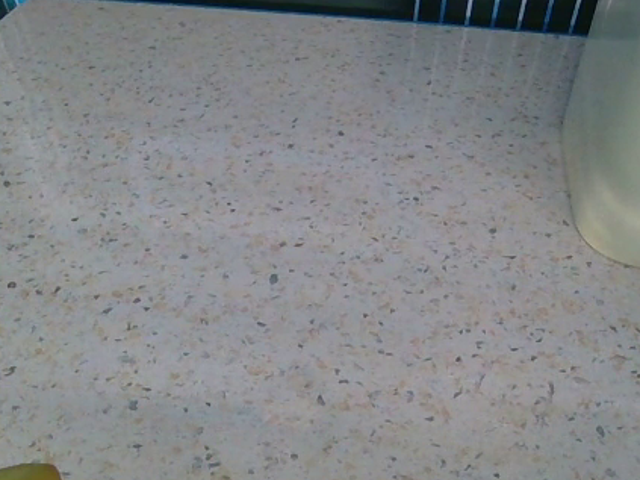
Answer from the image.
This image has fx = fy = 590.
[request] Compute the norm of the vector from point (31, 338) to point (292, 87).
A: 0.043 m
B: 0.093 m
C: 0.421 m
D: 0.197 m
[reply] D
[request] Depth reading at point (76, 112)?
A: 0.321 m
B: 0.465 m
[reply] A
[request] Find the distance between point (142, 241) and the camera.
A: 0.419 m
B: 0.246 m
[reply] B
